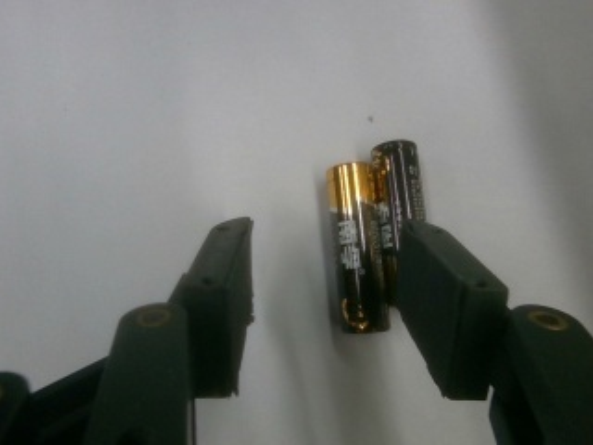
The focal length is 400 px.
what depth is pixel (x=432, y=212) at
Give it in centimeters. It's roughly 12.8 cm from the lens.
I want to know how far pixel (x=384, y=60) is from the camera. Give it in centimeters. 13.6 cm, roughly.
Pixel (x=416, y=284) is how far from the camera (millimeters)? About 84 mm.
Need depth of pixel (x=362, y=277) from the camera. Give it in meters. Somewhere near 0.113 m.
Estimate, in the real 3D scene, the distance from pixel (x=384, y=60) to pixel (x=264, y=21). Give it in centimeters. That's roughly 4.3 cm.
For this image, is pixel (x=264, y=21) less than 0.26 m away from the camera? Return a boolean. true
